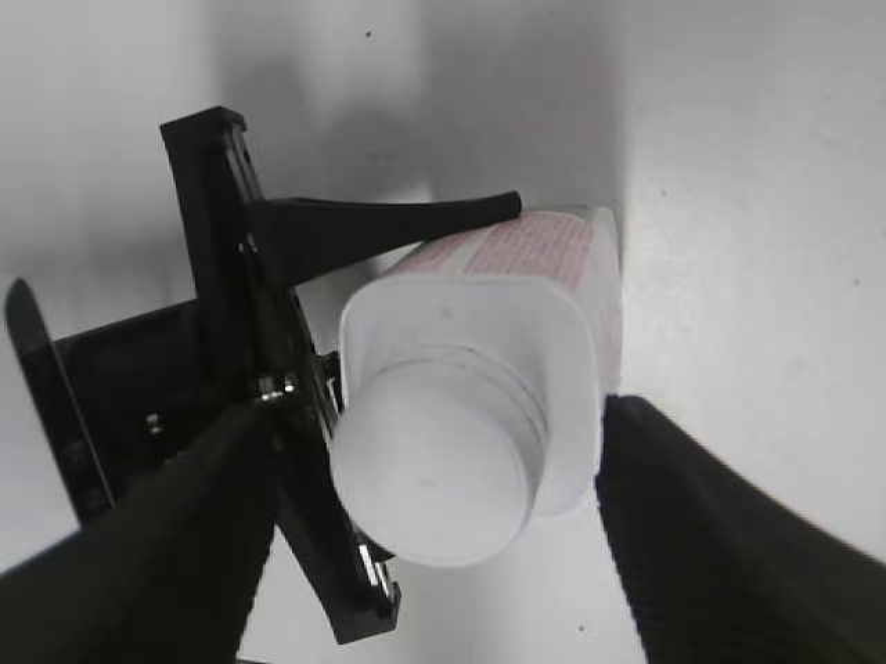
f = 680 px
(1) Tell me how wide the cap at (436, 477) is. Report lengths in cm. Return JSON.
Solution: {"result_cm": 3.6}
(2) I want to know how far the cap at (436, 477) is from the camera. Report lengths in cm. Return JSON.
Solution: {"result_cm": 11.4}
